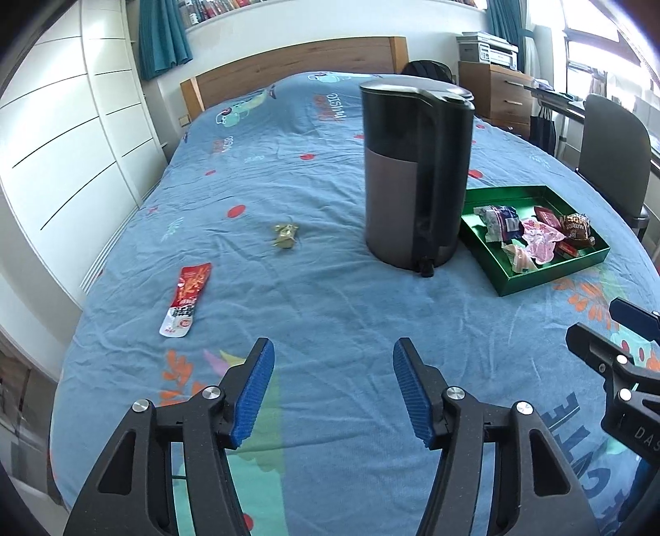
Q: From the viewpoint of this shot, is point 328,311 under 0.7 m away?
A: Yes.
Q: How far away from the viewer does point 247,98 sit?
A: 1.087 m.
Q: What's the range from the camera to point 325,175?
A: 0.548 m.
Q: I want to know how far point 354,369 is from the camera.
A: 0.247 m.
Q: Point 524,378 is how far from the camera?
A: 0.194 m.
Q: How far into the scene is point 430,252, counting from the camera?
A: 0.307 m.
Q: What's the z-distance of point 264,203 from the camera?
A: 0.495 m.
